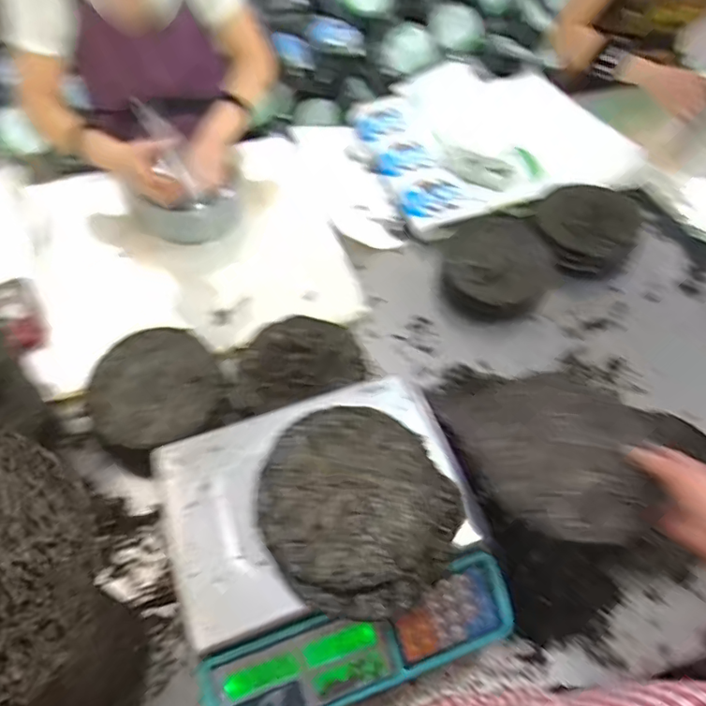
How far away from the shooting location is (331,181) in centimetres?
114.9

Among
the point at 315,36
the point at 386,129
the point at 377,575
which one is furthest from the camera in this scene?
the point at 315,36

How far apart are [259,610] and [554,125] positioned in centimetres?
118.2

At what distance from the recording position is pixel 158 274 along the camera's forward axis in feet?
3.67

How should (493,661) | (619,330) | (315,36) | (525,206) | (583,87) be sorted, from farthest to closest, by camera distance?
(315,36) > (583,87) > (525,206) > (619,330) > (493,661)

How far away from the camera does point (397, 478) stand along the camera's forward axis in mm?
580

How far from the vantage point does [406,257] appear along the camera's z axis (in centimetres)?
101.6

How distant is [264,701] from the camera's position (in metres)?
0.54

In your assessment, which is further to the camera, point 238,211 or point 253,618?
point 238,211

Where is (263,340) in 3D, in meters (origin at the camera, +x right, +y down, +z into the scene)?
(-0.141, -0.020, 0.846)

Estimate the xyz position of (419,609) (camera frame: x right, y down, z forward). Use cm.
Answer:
(7.1, 27.2, 56.7)

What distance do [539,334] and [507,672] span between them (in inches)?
20.57

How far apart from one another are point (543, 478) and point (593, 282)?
1.849 feet

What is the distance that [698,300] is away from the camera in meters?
0.95

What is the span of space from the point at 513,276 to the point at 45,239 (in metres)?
0.91

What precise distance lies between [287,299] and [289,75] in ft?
3.76

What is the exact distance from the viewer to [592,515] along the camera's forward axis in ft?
1.72

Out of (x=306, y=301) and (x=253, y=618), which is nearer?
(x=253, y=618)

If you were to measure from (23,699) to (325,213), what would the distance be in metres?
0.91

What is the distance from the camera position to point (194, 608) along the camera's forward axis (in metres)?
0.54

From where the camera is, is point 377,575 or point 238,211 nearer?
point 377,575

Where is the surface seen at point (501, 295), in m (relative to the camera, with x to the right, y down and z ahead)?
(0.257, -0.100, 0.926)

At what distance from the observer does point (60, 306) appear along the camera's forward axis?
1035 millimetres
